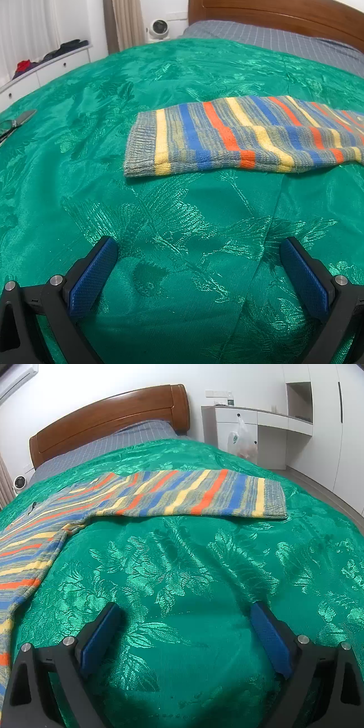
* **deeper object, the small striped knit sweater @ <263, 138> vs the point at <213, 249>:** The small striped knit sweater @ <263, 138>.
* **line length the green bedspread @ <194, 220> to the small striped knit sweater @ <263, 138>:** 0.083 metres.
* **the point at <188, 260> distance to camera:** 0.088 metres.
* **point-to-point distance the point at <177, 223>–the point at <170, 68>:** 0.305 metres.
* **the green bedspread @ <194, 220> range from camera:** 0.102 metres.
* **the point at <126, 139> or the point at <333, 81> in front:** The point at <126, 139>.
